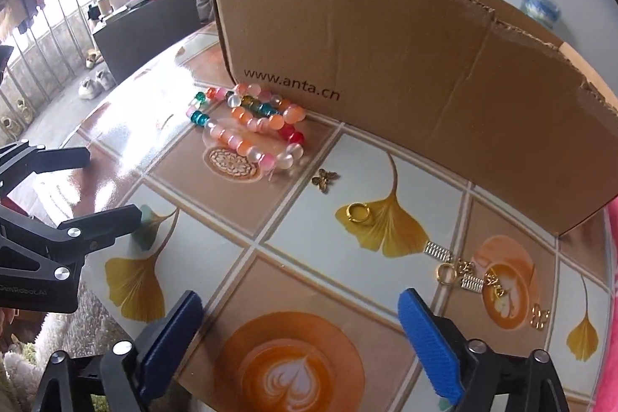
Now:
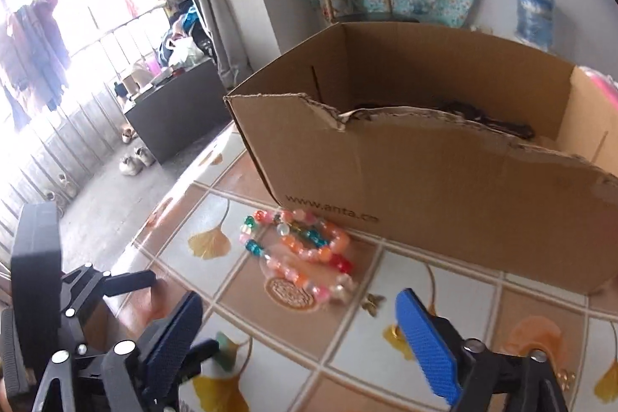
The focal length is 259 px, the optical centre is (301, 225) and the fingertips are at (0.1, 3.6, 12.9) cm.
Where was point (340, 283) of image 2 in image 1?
[289, 152]
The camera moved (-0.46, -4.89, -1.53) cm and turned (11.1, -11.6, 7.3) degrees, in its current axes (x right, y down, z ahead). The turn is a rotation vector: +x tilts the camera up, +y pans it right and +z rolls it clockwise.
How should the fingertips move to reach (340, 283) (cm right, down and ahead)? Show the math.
Same point in image 1: (289, 152)
Lens distortion: small
Corrected for the turn = (289, 152) rotated by (-11.1, 11.6, -7.3) degrees = (335, 202)
Shift in y = 202 - 283 = -81 px
Pixels from centre = 202 - 225 = -23 px
Depth = (focal length * move down - pixels from centre * move ahead) / shift = (259 * (-4.89) - (-23) * (-1.53)) / (-81) = (-1266.51 - 35.19) / (-81) = -1301.7 / (-81) = 16.1 cm
Right of the camera = (x - centre x) * depth / focal length = (340 - 301) * 16.1 / 259 = 2.4 cm
Down from the camera = (y - centre y) * depth / focal length = (283 - 225) * 16.1 / 259 = 3.6 cm
From the fingertips = (right, down, depth) - fingertips = (2.4, 3.6, 16.1) - (0.1, 3.6, 12.9) = (2.3, 0.0, 3.2) cm
Between the fingers? no
